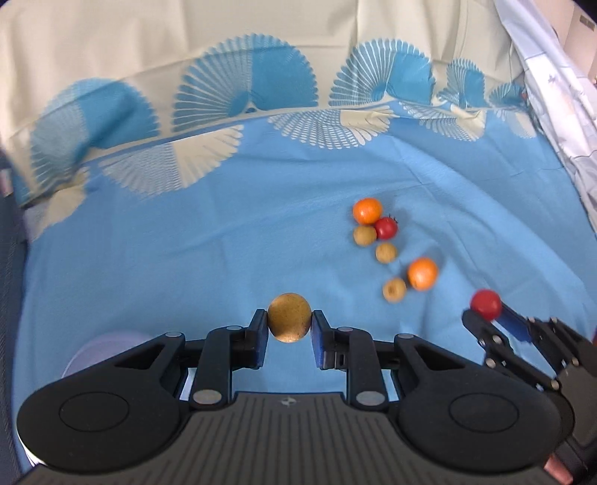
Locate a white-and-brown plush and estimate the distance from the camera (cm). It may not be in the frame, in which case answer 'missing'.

missing

At which pixel can you see a brown fruit, and how far away, in cm? It may not be in the frame, in which case answer 'missing'.

289,317, 12.9 centimetres

The spot at 85,352 or the spot at 160,109, which one's closer?

The spot at 85,352.

